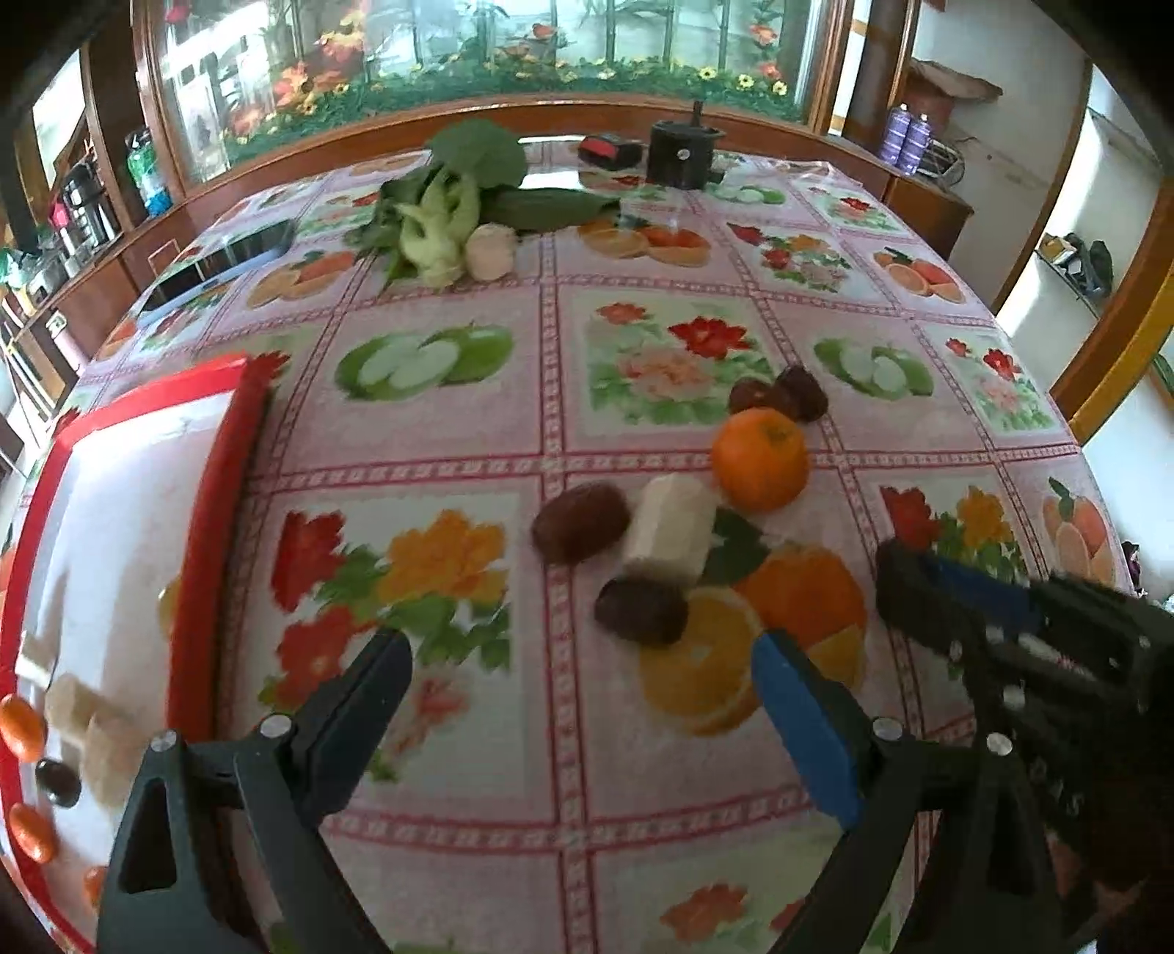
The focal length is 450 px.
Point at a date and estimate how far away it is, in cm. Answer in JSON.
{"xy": [640, 610], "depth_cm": 12.2}
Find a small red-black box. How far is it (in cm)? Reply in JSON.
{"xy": [610, 151], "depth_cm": 32.5}
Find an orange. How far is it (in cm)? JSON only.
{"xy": [760, 459], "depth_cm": 13.5}
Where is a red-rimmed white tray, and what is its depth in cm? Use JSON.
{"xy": [221, 470], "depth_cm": 12.7}
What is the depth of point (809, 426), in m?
0.177
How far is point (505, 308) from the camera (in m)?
0.208
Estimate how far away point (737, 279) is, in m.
0.237
